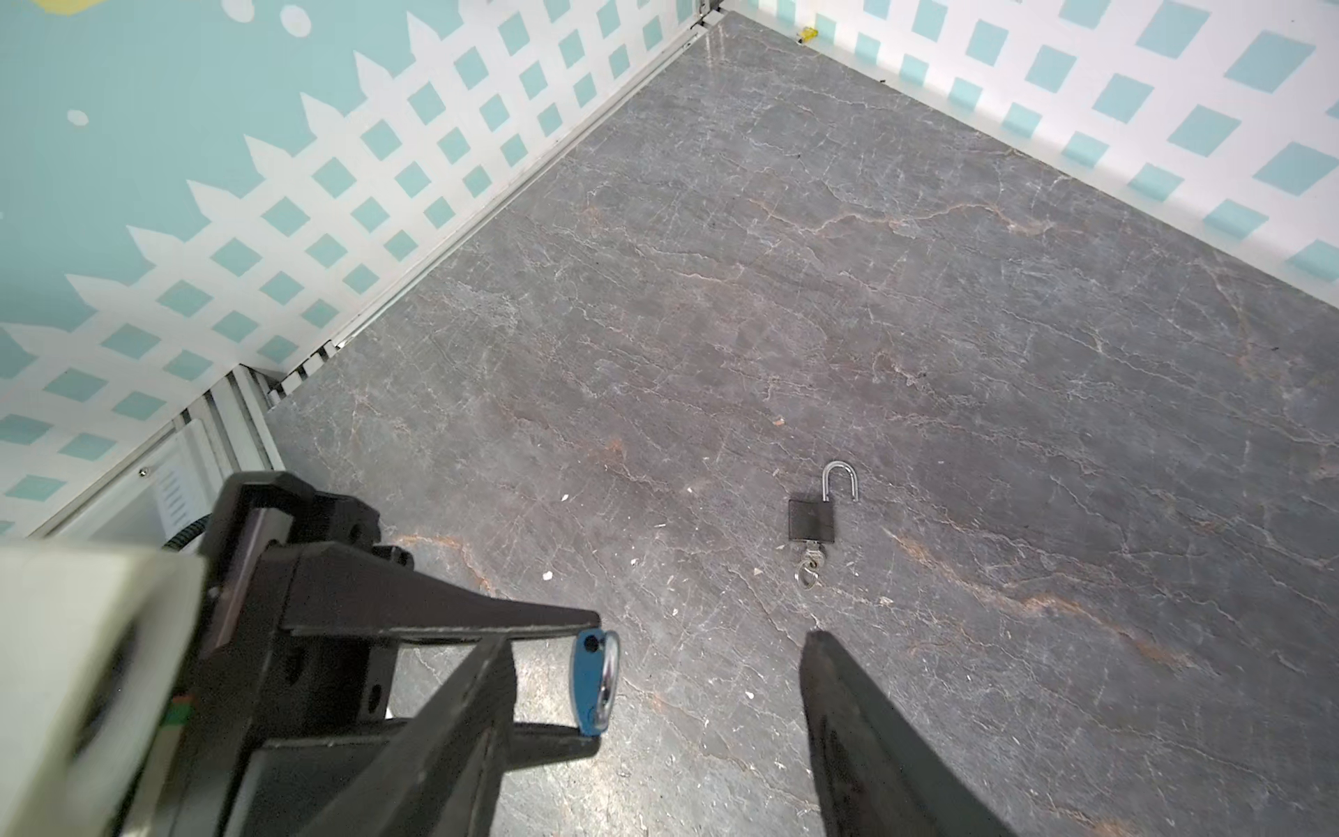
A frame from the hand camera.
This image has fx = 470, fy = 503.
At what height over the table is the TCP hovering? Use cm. Approximately 27.3 centimeters
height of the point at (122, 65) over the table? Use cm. Approximately 22.6 centimeters
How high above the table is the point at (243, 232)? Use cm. Approximately 9.7 centimeters
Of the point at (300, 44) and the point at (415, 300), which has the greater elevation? The point at (300, 44)
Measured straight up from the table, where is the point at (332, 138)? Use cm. Approximately 11.2 centimeters
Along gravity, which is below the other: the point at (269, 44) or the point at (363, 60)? The point at (363, 60)
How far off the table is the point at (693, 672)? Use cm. Approximately 0.0 centimeters
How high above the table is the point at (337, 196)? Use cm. Approximately 7.0 centimeters
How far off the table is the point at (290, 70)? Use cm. Approximately 16.9 centimeters
